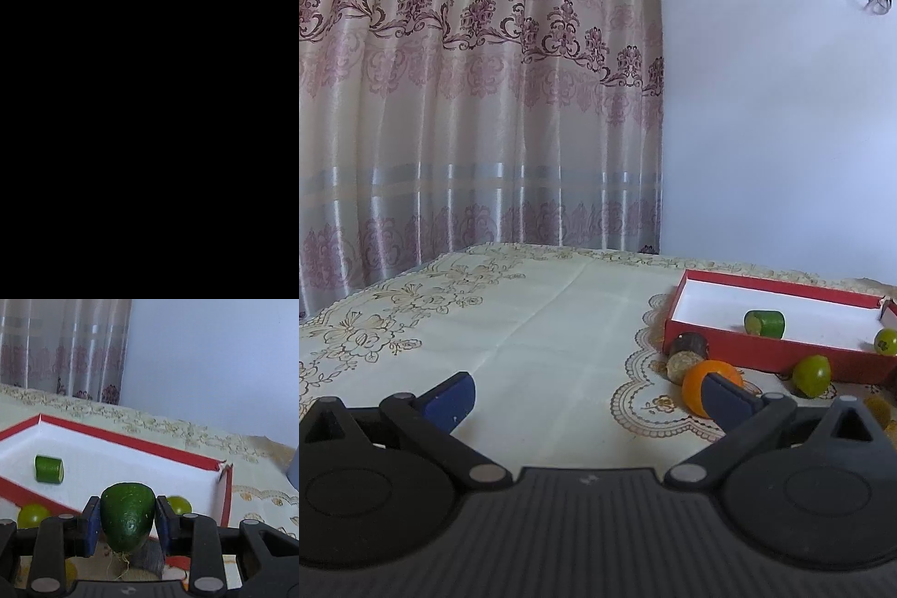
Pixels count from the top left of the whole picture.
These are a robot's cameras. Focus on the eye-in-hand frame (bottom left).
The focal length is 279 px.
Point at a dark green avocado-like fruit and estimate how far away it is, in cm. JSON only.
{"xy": [127, 516], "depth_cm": 12.2}
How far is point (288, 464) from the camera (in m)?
0.502
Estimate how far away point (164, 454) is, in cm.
41.1
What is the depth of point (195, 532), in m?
0.084
